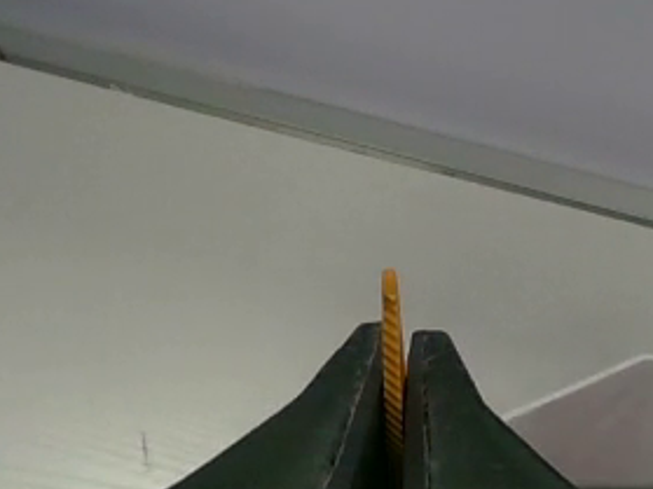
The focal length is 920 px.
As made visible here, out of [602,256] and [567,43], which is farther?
[602,256]

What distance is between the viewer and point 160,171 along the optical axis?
501mm

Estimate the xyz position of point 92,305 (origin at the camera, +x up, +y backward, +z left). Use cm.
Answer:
(-3.0, -46.1, 11.2)

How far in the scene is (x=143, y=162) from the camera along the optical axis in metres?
0.504

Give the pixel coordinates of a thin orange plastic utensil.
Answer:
(392,312)

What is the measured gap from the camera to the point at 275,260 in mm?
476

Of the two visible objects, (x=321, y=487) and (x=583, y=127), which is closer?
(x=321, y=487)

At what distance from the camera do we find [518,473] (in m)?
0.085

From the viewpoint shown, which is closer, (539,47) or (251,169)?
(539,47)

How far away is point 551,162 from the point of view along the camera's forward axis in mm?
523

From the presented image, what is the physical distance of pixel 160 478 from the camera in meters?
0.419

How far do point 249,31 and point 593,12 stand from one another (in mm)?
190

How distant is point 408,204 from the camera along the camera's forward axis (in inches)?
19.53

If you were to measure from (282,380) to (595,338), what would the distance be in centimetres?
16.0

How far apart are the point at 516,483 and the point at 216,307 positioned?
1.267 feet

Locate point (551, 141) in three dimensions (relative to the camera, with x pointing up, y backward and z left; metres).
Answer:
(0.059, -0.514, -0.129)

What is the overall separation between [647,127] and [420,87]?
0.127 m

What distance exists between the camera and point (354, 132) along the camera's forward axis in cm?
52.9
